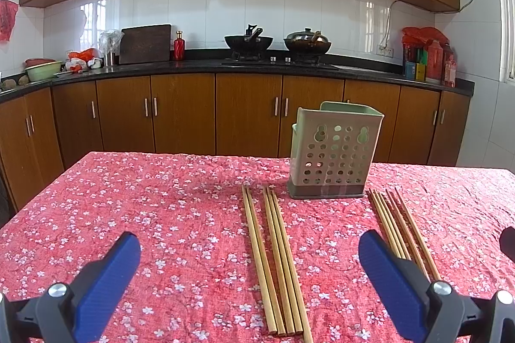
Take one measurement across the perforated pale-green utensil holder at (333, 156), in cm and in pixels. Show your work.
Physical size ≈ 15.9 cm
Edge pixels: (330, 198), (340, 101)
Size in the image = √((340 - 330)² + (198 - 101)²) = 98 px
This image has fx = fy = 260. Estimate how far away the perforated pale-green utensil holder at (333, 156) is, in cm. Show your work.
Depth = focal length × physical size / size in the image = 260 × 15.9 / 98 = 42.2 cm
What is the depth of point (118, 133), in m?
1.509
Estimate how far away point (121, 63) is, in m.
1.764
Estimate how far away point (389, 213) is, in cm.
36.4
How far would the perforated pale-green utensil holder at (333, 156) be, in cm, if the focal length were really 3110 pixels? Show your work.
Depth = focal length × physical size / size in the image = 3110 × 15.9 / 98 = 504.6 cm
